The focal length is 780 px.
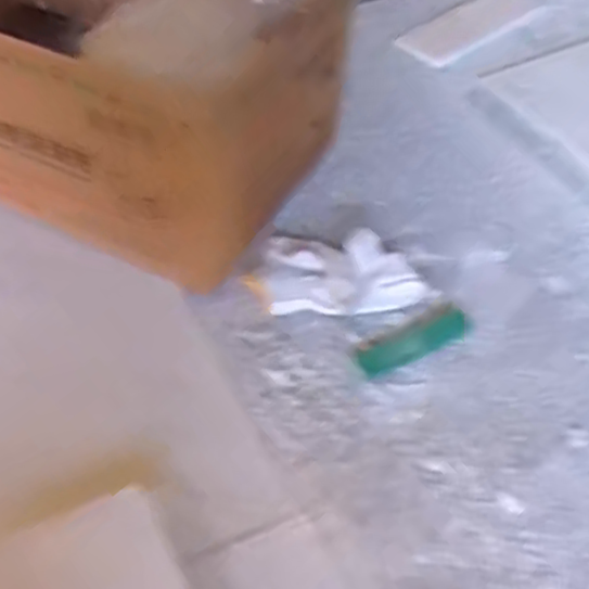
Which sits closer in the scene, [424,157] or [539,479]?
[539,479]

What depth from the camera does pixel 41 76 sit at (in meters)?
0.622

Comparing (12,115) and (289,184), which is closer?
(12,115)

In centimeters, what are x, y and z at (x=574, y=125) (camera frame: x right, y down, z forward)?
(32.2, -19.5, 91.1)

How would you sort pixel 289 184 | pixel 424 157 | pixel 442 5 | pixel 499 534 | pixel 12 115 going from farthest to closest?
pixel 442 5, pixel 424 157, pixel 289 184, pixel 12 115, pixel 499 534

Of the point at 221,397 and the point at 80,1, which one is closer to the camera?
the point at 221,397

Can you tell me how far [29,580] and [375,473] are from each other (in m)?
0.265

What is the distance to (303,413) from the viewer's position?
0.660 metres

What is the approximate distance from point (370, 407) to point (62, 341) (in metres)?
0.269

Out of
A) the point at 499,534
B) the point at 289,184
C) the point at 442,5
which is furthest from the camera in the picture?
the point at 442,5

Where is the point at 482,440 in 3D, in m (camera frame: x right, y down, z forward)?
(0.153, 0.119, 0.651)

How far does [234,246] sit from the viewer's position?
728mm

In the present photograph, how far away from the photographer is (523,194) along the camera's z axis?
2.791ft

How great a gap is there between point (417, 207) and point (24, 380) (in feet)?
1.430

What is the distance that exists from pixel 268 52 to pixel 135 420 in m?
0.314

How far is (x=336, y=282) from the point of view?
730 millimetres

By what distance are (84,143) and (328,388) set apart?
0.299 meters

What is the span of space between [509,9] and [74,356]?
81.0 centimetres

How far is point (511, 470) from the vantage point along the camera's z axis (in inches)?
24.92

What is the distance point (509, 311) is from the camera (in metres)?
0.746

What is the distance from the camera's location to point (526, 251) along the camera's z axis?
0.799 metres

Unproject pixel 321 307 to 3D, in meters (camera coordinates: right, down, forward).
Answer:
(0.025, 0.012, 0.724)

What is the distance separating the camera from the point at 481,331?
727 millimetres
